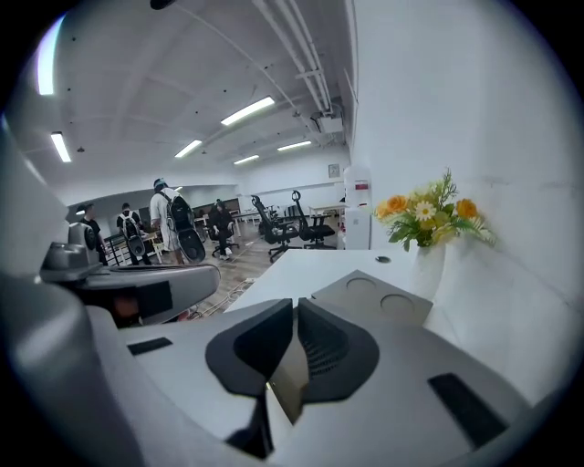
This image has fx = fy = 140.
Camera distance of the point at x=192, y=145?
A) 1.36 m B) 2.80 m C) 0.66 m
Answer:
B
For my depth test, please say which of the point at x=311, y=196 and the point at x=280, y=241 is the farther object.
A) the point at x=280, y=241 B) the point at x=311, y=196
Answer:
B
Which of the point at x=276, y=275 or the point at x=328, y=174 is the shorter distance from the camera?
A) the point at x=328, y=174 B) the point at x=276, y=275
Answer:
B
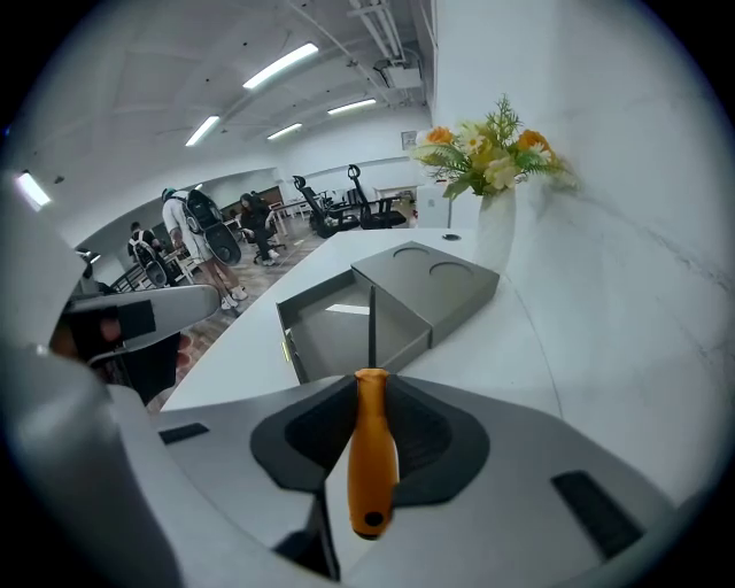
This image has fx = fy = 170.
Camera distance of the point at x=455, y=168?
A) 0.40 m B) 0.73 m C) 0.22 m
Answer:
C
For my depth test, please say which of the point at x=306, y=272 and the point at x=486, y=199 is the farther object.
A) the point at x=486, y=199 B) the point at x=306, y=272
Answer:
B
Which of the point at x=341, y=395 or the point at x=523, y=261 is the shorter distance from the camera?
A) the point at x=341, y=395 B) the point at x=523, y=261
Answer:
A
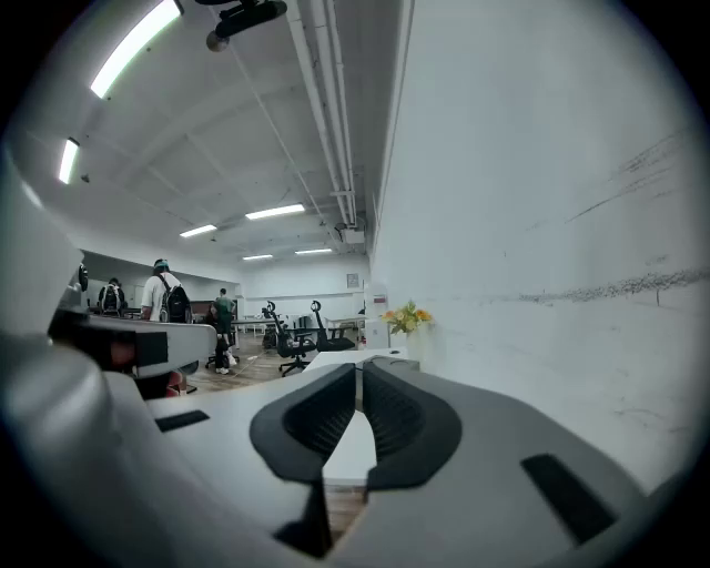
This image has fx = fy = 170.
Camera distance of the point at x=411, y=326?
A) 0.66 m B) 0.29 m C) 1.00 m D) 0.44 m
Answer:
A
For my depth test, please say which of the point at x=335, y=246 and the point at x=352, y=232 is the farther object.
A) the point at x=352, y=232 B) the point at x=335, y=246
Answer:
B
Which of the point at x=300, y=131 or the point at x=315, y=393 is the shorter distance from the camera?
A) the point at x=315, y=393 B) the point at x=300, y=131
Answer:
A
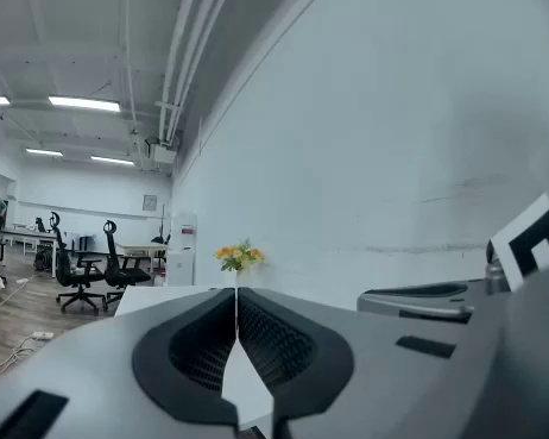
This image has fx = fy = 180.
Camera distance of the point at x=162, y=255?
A) 5.70 m B) 9.39 m C) 3.46 m D) 2.10 m
Answer:
C
For my depth test, please say which of the point at x=272, y=356 and the point at x=365, y=221 is the farther object.
A) the point at x=272, y=356 B) the point at x=365, y=221
Answer:
B
Which of the point at x=291, y=284 or the point at x=257, y=63 is the shorter distance from the camera?
A) the point at x=257, y=63 B) the point at x=291, y=284
Answer:
B
